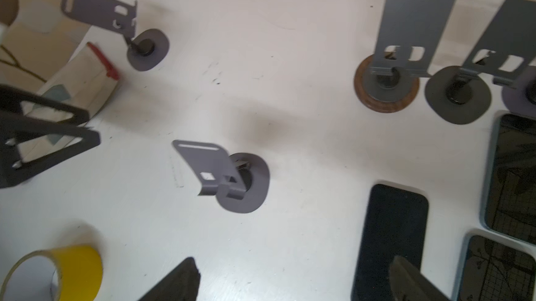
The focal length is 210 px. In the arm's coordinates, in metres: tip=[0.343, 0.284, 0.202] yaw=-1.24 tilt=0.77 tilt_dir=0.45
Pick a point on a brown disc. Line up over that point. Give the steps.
Brown disc: pixel (362, 98)
Going straight down, the gripper lands at: (308, 235)
Error right in the image: about 0.085 m
Error up in the image: about 0.180 m
Image right, in the arm's axes = (cos(yaw), sin(yaw)) = (cos(-1.24), sin(-1.24)) = (0.325, -0.946)
Image up, in the arm's axes = (-sin(yaw), cos(yaw)) = (0.946, 0.325)
Move = error right * image right + error up * image up = 0.085 * (0.325, -0.946) + 0.180 * (0.946, 0.325) = (0.198, -0.022) m
New position = tip + move = (0.343, 0.284) + (0.198, -0.022) = (0.541, 0.262) m
Length of the move = sqrt(0.198^2 + (-0.022)^2) = 0.199 m
Lined up before moving (within 0.02 m)? 0.199 >= 0.02, so no
